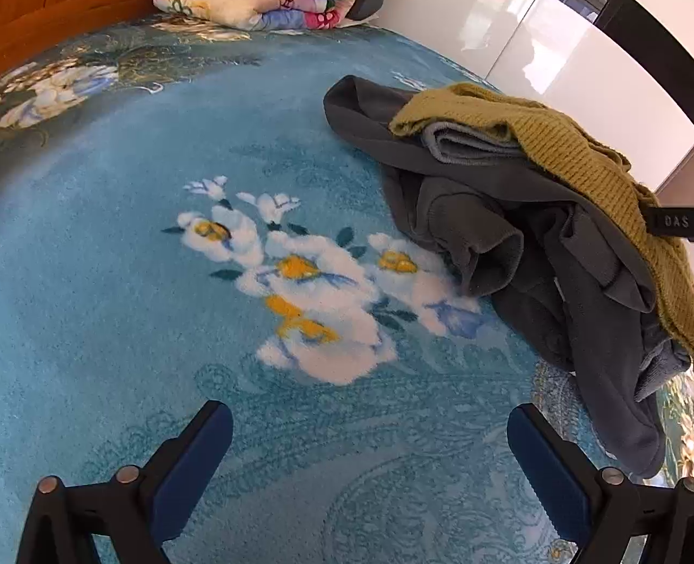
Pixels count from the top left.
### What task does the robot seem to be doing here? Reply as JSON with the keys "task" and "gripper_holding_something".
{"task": "probably picking up or sorting clothes", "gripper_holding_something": false}

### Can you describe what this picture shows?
An open gripper is over a blue bedspread with white and yellow flowers, with a pile of dark grey and mustard-yellow clothing on the right and a glossy white surface behind it.

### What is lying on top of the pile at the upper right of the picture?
A mustard-yellow knitted garment

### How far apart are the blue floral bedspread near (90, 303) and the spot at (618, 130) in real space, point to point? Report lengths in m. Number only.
1.768

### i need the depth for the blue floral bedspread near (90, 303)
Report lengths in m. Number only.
0.138

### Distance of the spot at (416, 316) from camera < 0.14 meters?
No

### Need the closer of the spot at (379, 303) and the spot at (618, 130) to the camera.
spot at (379, 303)

